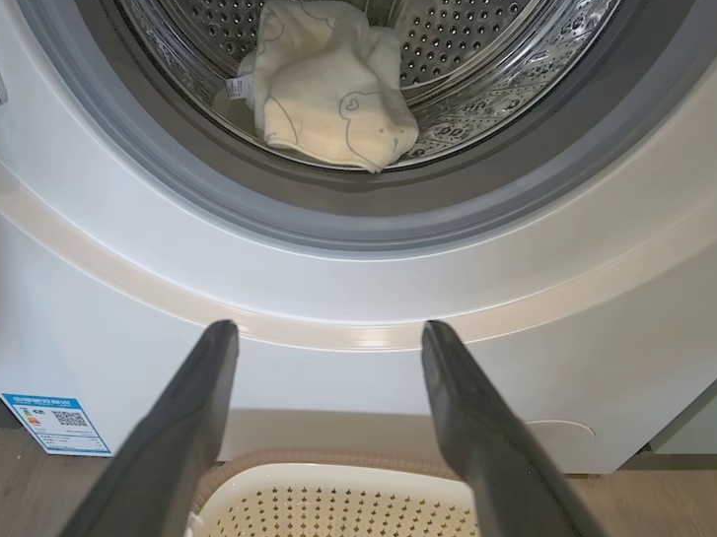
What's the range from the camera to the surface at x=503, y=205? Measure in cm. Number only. 29.0
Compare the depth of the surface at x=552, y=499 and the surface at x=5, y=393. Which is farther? surface at x=5, y=393
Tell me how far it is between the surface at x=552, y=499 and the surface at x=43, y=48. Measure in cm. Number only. 26.8
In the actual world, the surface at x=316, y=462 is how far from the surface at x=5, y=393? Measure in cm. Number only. 28.2
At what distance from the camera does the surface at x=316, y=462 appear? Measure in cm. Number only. 38.7
